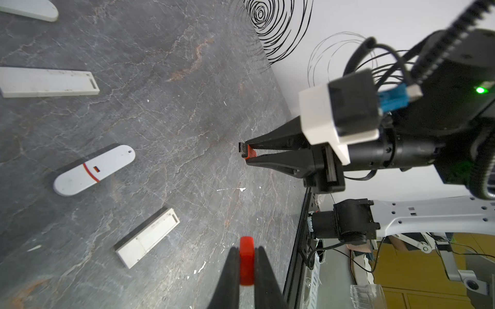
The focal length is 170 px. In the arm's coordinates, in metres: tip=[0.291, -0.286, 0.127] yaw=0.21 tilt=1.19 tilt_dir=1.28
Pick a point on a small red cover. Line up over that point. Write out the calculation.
Small red cover: pixel (246, 256)
Going straight down, the gripper lands at: (149, 253)
Offset right in the picture ≈ -0.005 m (measured parallel to the ground, though from here the point appears right of the landing spot)
Offset up in the picture ≈ -0.001 m
Picture right, in the arm's axes = (cos(yaw), sin(yaw)) = (cos(0.21), sin(0.21)) = (0.978, 0.208)
Picture up, in the arm's axes = (-sin(yaw), cos(yaw)) = (-0.208, 0.978)
Move = offset right × picture right + offset up × picture up = -0.005 × (0.978, 0.208) + (-0.001) × (-0.208, 0.978) = (-0.005, -0.002) m
New position = tip + move = (0.291, -0.286) + (-0.005, -0.002) = (0.286, -0.288) m
Distance to move = √((-0.005)² + (-0.002)²) = 0.005 m
Lined up already (within 0.02 m)? 0.005 < 0.02, so yes
